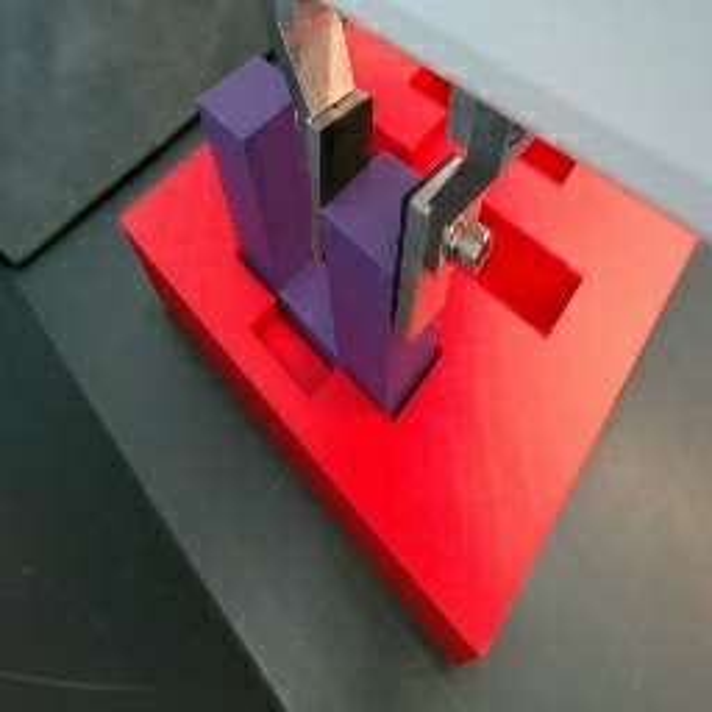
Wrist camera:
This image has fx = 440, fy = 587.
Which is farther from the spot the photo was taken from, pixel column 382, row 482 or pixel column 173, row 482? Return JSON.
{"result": "pixel column 173, row 482"}
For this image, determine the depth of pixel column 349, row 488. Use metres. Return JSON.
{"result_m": 0.168}
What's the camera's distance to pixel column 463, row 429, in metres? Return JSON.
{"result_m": 0.175}
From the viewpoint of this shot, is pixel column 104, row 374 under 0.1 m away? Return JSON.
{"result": false}
